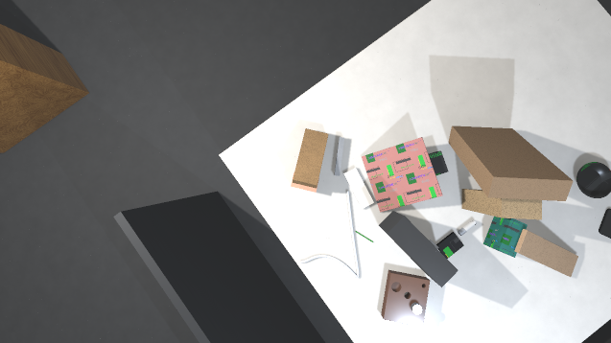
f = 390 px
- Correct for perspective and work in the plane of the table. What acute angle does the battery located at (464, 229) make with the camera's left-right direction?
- 37 deg
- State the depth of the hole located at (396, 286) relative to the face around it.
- 0.01 m
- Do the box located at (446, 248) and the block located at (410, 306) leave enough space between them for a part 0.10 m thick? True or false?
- false
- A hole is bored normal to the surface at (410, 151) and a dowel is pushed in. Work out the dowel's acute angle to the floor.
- 67 deg
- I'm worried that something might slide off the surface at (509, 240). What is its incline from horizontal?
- 0 deg
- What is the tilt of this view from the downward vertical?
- 0 deg
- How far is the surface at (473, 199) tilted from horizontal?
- 90 deg
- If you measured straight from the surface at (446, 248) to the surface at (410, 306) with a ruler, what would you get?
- 0.17 m
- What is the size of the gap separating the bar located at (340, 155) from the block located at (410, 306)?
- 0.27 m
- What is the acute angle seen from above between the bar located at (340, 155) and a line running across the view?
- 82 deg
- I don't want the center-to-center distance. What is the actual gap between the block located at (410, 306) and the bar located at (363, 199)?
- 0.17 m
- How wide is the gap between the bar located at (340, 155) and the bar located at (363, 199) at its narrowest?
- 0.01 m
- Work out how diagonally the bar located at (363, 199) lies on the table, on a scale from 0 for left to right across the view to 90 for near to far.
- 63 deg
